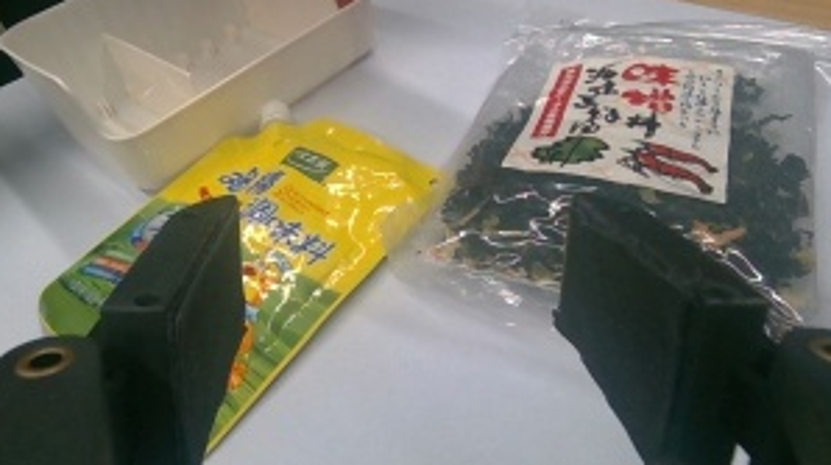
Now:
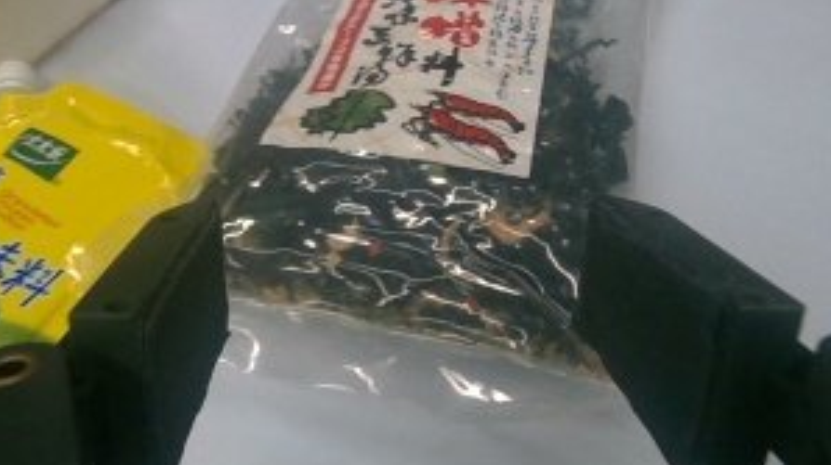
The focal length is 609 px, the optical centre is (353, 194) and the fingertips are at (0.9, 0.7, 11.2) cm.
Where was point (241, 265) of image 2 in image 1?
[494, 251]
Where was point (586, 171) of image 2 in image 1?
[773, 205]
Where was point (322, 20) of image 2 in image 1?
[533, 89]
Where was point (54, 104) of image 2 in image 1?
[314, 132]
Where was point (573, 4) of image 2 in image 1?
[744, 91]
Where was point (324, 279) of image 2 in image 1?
[558, 264]
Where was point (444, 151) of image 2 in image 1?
[653, 181]
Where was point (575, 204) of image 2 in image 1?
[767, 225]
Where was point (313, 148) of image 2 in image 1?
[546, 172]
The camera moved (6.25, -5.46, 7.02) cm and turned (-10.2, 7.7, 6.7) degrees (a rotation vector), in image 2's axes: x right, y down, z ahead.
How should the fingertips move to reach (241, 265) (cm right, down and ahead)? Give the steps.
Match in image 1: (494, 251)
Lens distortion: small
Corrected for the turn = (494, 251) rotated by (10.2, -7.7, -6.7) degrees = (409, 131)
Disparity in x = 409 - 241 = 168 px
Pixels from centre = 409 - 353 = 56 px
Depth = (focal length * move right - pixels from centre * move ahead) / disparity = (609 * 6.25 - 56 * 7.02) / 168 = (3806.25 - 393.12) / 168 = 3413.13 / 168 = 20.3 cm
Right of the camera = (x - centre x) * depth / focal length = (241 - 353) * 20.3 / 609 = -3.7 cm
Down from the camera = (y - centre y) * depth / focal length = (265 - 194) * 20.3 / 609 = 2.4 cm
Offset = (right, down, depth) - fingertips = (-3.7, 2.4, 20.3) - (0.9, 0.7, 11.2) = (-4.6, 1.7, 9.1) cm
Would the fingertips close on that exact spot? no
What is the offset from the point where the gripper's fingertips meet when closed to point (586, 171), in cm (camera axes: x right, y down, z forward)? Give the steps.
Match in image 1: (773, 205)
Lens distortion: small
Corrected for the turn = (773, 205) rotated by (10.2, -7.7, -6.7) degrees = (661, 57)
Disparity in y = 57 - 171 = -114 px
Pixels from centre = 57 - 194 = -137 px
Depth = (focal length * move down - pixels from centre * move ahead) / disparity = (609 * (-5.46) - (-137) * 7.02) / (-114) = (-3325.14 - (-961.74)) / (-114) = -2363.4 / (-114) = 20.7 cm
Right of the camera = (x - centre x) * depth / focal length = (586 - 353) * 20.7 / 609 = 7.9 cm
Down from the camera = (y - centre y) * depth / focal length = (171 - 194) * 20.7 / 609 = -0.8 cm
Offset = (right, down, depth) - fingertips = (7.9, -0.8, 20.7) - (0.9, 0.7, 11.2) = (7.0, -1.5, 9.5) cm
Would the fingertips close on that exact spot? no
